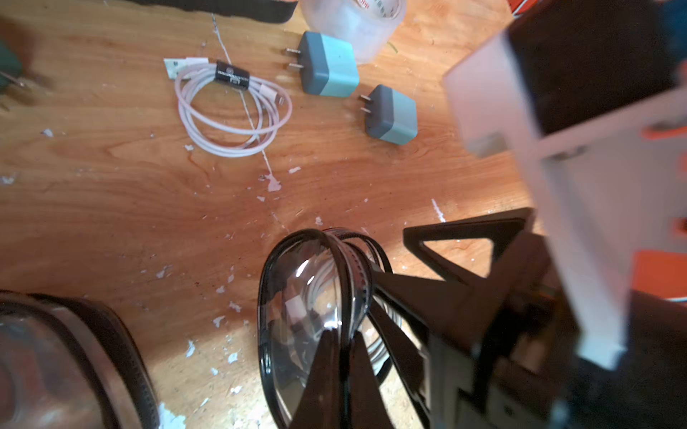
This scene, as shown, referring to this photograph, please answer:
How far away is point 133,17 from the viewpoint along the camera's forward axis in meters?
0.161

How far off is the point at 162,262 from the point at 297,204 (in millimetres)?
88

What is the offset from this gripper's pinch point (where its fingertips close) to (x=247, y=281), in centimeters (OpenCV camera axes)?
(-6.5, -0.6, 6.1)

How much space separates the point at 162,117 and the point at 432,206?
23.9 centimetres

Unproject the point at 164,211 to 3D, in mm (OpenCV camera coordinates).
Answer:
(-110, 2, 144)

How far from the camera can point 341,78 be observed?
0.669 feet

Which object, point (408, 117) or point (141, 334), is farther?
point (408, 117)

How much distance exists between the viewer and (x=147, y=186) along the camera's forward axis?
143 millimetres

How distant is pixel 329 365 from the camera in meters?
0.076

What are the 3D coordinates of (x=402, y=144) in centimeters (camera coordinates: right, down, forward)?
(5.6, -6.0, 24.4)

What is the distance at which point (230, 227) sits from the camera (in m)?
0.159

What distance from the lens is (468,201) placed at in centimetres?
28.6

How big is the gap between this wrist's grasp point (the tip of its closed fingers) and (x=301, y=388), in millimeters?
47

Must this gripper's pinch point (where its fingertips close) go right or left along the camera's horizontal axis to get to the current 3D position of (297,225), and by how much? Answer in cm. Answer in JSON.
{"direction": "left", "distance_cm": 3.7}

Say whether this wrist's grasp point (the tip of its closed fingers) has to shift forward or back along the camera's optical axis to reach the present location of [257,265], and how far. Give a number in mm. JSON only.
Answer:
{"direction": "forward", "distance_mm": 66}

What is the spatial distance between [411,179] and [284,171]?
0.131m

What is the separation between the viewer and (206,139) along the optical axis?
160 millimetres

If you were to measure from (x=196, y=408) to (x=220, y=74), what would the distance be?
0.194 metres

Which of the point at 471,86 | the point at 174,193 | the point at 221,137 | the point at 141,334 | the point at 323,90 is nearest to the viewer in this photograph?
the point at 471,86

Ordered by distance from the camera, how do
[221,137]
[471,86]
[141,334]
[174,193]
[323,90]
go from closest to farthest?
[471,86]
[141,334]
[174,193]
[221,137]
[323,90]

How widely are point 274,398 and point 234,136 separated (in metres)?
0.155

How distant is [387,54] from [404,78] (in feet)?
0.104

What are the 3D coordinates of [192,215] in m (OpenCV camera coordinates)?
(-0.097, 0.004, 0.150)

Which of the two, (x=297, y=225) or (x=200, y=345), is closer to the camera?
(x=200, y=345)

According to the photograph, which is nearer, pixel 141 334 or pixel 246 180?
pixel 141 334

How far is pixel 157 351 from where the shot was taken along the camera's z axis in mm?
129

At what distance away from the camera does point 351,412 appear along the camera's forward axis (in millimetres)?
67
